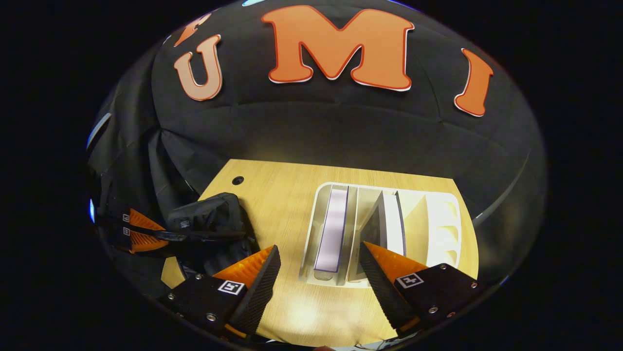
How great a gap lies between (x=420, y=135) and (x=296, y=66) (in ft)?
1.43

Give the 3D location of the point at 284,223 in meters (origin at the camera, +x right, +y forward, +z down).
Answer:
(-0.089, 0.474, 0.156)

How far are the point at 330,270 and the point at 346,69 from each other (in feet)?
1.47

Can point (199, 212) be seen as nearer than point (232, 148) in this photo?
Yes

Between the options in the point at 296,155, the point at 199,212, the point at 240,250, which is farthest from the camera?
the point at 296,155

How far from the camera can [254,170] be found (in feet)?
2.16

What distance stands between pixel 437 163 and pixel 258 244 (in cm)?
74.2

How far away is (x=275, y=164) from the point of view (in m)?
0.68

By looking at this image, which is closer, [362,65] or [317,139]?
[362,65]

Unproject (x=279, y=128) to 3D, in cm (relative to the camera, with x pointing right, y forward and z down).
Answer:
(-11.5, 50.9, -20.0)

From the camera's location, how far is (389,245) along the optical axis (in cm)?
18.7

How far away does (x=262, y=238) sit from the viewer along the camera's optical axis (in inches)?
17.01

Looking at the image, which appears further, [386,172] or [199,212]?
[386,172]

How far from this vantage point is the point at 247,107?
435 millimetres

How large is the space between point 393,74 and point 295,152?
18.67 inches

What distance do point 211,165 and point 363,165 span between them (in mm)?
866

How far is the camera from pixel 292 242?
426mm

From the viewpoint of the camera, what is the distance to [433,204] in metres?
0.30

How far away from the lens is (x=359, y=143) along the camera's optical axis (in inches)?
19.88

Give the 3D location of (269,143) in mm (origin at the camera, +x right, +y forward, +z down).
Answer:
(-172, 590, -163)

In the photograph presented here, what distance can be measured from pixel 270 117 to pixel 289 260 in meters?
0.50

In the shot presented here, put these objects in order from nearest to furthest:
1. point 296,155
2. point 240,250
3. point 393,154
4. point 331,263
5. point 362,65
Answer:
point 331,263, point 362,65, point 240,250, point 393,154, point 296,155

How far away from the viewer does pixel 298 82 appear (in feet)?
1.11
